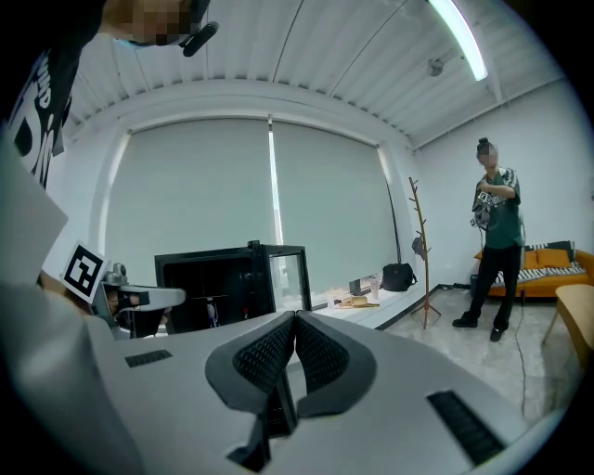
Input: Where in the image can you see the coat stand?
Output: column 426, row 278
